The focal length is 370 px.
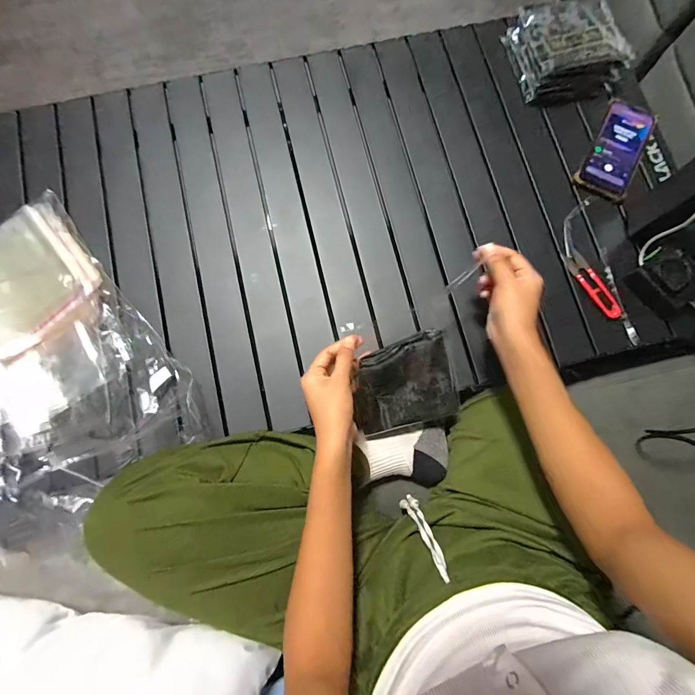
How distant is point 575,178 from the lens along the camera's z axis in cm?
57.2

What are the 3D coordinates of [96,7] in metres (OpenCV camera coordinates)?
(-0.817, -1.106, 1.197)

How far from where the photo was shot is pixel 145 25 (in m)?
1.163

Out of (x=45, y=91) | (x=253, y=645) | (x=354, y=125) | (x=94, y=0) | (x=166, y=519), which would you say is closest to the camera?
(x=166, y=519)

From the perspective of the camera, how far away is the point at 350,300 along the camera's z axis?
0.534m

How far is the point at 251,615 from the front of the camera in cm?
41.5

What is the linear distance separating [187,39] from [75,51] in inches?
13.97

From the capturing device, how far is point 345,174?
1.883ft

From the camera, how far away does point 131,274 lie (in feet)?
1.753

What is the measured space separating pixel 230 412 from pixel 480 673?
380 mm

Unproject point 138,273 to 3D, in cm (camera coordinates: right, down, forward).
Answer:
(-30.4, -10.8, 53.5)

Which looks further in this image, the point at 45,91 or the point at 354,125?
the point at 45,91

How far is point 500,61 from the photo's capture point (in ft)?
2.018

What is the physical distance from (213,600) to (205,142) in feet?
2.077

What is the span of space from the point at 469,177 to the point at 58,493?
71.7 cm

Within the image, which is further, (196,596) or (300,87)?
(300,87)

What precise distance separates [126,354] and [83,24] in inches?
54.12

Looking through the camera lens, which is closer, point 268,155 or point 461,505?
point 461,505

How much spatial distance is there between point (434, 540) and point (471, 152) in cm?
56.0

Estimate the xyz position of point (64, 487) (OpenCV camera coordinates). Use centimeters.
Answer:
(-35.6, 17.6, 46.2)

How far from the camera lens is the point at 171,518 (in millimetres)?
383

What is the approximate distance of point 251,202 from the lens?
0.564 m

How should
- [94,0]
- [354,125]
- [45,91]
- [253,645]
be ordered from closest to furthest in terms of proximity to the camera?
[253,645] < [354,125] < [45,91] < [94,0]
